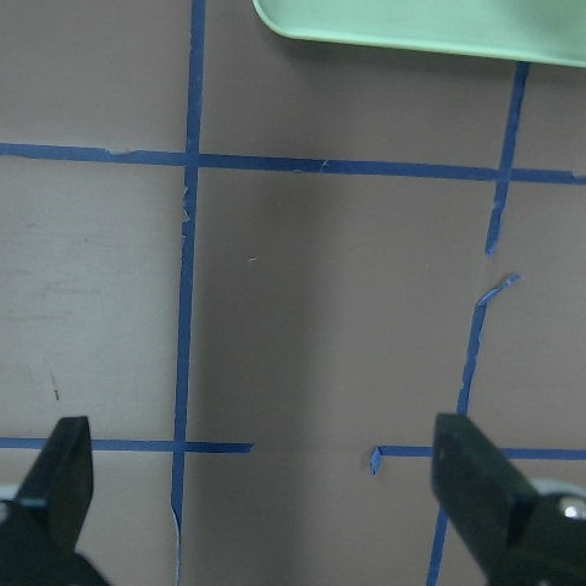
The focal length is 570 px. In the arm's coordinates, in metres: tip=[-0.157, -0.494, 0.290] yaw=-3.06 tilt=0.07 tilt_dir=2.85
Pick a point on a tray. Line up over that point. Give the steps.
Tray: pixel (430, 31)
Spot straight below the gripper: (220, 255)
Gap right in the picture ≈ 0.152 m
Gap up in the picture ≈ 0.159 m
Picture right, in the arm's axes = (cos(yaw), sin(yaw)) = (cos(-3.06), sin(-3.06)) = (-0.997, -0.082)
Picture up, in the arm's axes = (-sin(yaw), cos(yaw)) = (0.082, -0.997)
Move = gap right * picture right + gap up * picture up = 0.152 * (-0.997, -0.082) + 0.159 * (0.082, -0.997) = (-0.139, -0.171) m
New position = tip + move = (-0.157, -0.494) + (-0.139, -0.171) = (-0.296, -0.665) m
Length of the move = sqrt((-0.139)^2 + (-0.171)^2) = 0.220 m
Lined up before the move (within 0.02 m)? 0.220 >= 0.02, so no
